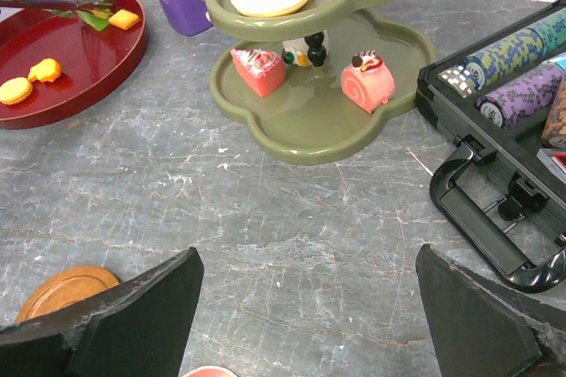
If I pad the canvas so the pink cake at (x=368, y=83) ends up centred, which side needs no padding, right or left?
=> left
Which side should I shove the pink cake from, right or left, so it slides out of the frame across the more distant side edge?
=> right
